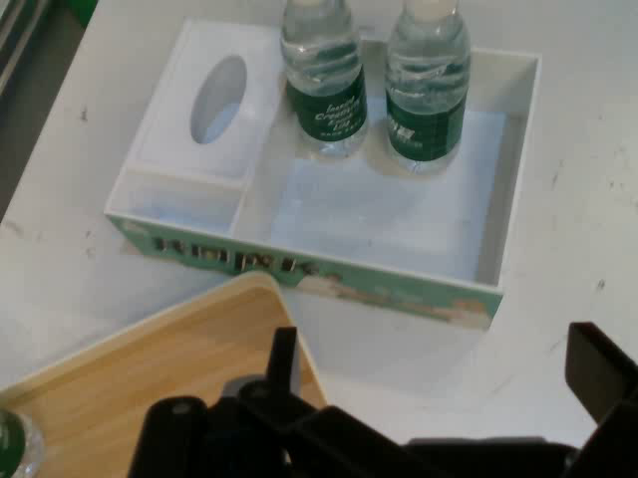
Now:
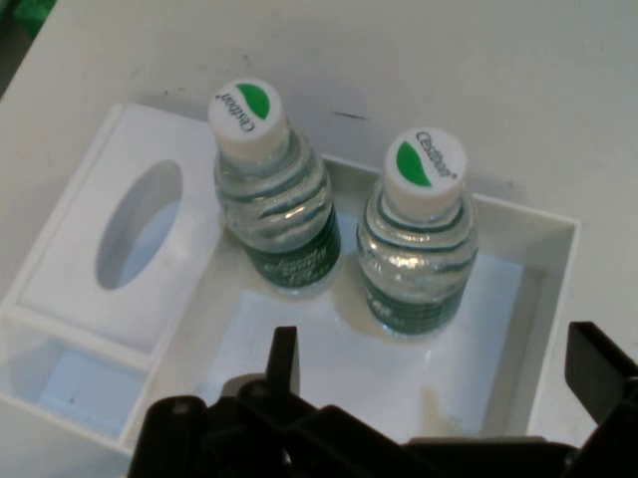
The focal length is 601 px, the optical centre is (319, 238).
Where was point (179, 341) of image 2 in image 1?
[259, 174]
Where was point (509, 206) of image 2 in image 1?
[490, 54]
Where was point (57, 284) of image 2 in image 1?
[164, 144]
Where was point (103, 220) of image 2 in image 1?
[190, 100]
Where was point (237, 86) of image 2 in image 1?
out of view
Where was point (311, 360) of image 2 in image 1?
[352, 200]
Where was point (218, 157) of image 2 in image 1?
[287, 14]
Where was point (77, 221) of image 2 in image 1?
[171, 102]
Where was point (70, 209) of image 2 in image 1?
[164, 95]
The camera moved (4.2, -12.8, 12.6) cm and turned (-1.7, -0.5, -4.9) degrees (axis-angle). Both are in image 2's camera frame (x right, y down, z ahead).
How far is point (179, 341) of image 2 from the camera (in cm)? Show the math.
In image 1: (259, 174)
Lens distortion: small
Corrected for the turn = (259, 174) rotated by (1.7, 0.5, 4.9) degrees = (271, 151)
Parallax in y = 151 - 341 = -190 px
Pixels from centre = 151 - 238 = -87 px
Depth = (focal length · move down - pixels from centre · move ahead) / parallax = (601 · (-12.8) - (-87) · 12.6) / (-190) = (-7692.8 - (-1096.2)) / (-190) = -6596.6 / (-190) = 34.7 cm
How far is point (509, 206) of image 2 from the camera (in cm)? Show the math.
In image 1: (490, 54)
Lens distortion: small
Corrected for the turn = (490, 54) rotated by (1.7, 0.5, 4.9) degrees = (513, 50)
Parallax in y = 50 - 206 = -156 px
Pixels from centre = 50 - 238 = -188 px
Depth = (focal length · move down - pixels from centre · move ahead) / parallax = (601 · (-12.8) - (-188) · 12.6) / (-156) = (-7692.8 - (-2368.8)) / (-156) = -5324 / (-156) = 34.1 cm
